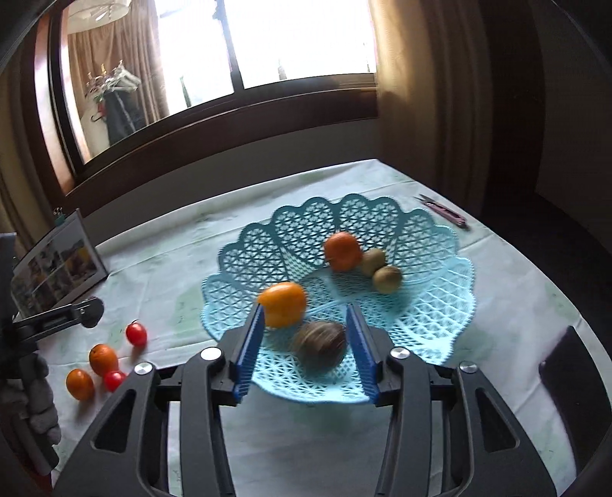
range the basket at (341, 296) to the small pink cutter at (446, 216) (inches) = 7.9
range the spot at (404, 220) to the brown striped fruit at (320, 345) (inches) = 6.0
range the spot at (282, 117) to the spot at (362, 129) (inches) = 11.0
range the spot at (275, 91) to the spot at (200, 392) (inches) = 33.2
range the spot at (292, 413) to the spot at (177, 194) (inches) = 28.2
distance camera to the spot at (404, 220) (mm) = 226
